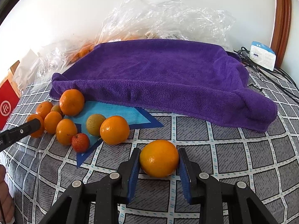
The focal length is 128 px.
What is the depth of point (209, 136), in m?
0.136
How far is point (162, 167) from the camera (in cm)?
9.6
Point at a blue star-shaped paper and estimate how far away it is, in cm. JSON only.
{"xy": [115, 111], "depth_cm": 17.1}
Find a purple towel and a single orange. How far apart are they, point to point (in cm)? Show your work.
Purple towel: at (157, 75), depth ≈ 21.5 cm
Single orange: at (159, 158), depth ≈ 9.7 cm
Gap across the image ≈ 10.7 cm
Depth gap = 21.5 - 9.7 = 11.8 cm
Total distance = √(gap across the image² + depth gap²) = √(10.7² + 11.8²) = 15.9 cm
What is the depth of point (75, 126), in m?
0.138
